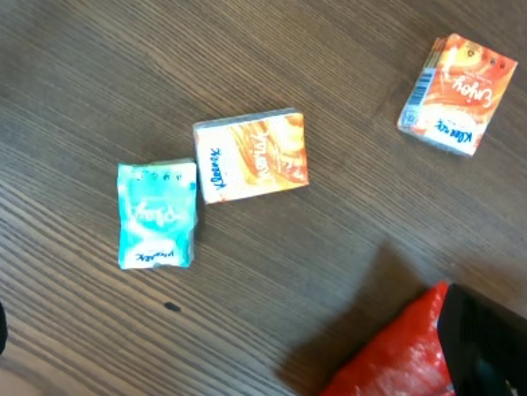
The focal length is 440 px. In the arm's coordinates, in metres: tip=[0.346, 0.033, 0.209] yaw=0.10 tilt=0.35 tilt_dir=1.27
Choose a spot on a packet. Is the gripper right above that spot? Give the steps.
Packet: pixel (157, 189)
Going straight down, the gripper lands at: (180, 167)
Offset right in the picture: about -0.013 m
Offset up in the picture: about -0.014 m
Picture right, in the arm's axes = (cos(yaw), sin(yaw)) = (cos(0.10), sin(0.10)) = (0.995, 0.100)
Picture up, in the arm's axes = (-sin(yaw), cos(yaw)) = (-0.100, 0.995)
Move = offset right * picture right + offset up * picture up = -0.013 * (0.995, 0.100) + (-0.014) * (-0.100, 0.995) = (-0.012, -0.015) m
Target = tip + move = (0.346, 0.033) + (-0.012, -0.015) = (0.334, 0.018) m
Distance to move = sqrt((-0.012)^2 + (-0.015)^2) = 0.019 m
Lined up (within 0.02 m)? 0.019 < 0.02, so yes
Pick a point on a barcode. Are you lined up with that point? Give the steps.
Barcode: pixel (424, 84)
Going straight down, the gripper lands at: (180, 167)
Offset right in the picture: about 0.174 m
Offset up in the picture: about 0.055 m
Picture right, in the arm's axes = (cos(yaw), sin(yaw)) = (cos(0.10), sin(0.10)) = (0.995, 0.100)
Picture up, in the arm's axes = (-sin(yaw), cos(yaw)) = (-0.100, 0.995)
Move = offset right * picture right + offset up * picture up = 0.174 * (0.995, 0.100) + 0.055 * (-0.100, 0.995) = (0.168, 0.072) m
Target = tip + move = (0.346, 0.033) + (0.168, 0.072) = (0.514, 0.105) m
Distance to move = sqrt(0.168^2 + 0.072^2) = 0.183 m
Lined up (within 0.02 m)? 0.183 >= 0.02, so no
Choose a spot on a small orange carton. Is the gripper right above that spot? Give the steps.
Small orange carton: pixel (465, 77)
Going straight down, the gripper lands at: (180, 167)
Offset right in the picture: about 0.196 m
Offset up in the picture: about 0.060 m
Picture right, in the arm's axes = (cos(yaw), sin(yaw)) = (cos(0.10), sin(0.10)) = (0.995, 0.100)
Picture up, in the arm's axes = (-sin(yaw), cos(yaw)) = (-0.100, 0.995)
Move = offset right * picture right + offset up * picture up = 0.196 * (0.995, 0.100) + 0.060 * (-0.100, 0.995) = (0.189, 0.079) m
Target = tip + move = (0.346, 0.033) + (0.189, 0.079) = (0.535, 0.112) m
Distance to move = sqrt(0.189^2 + 0.079^2) = 0.205 m
Lined up (within 0.02 m)? 0.205 >= 0.02, so no
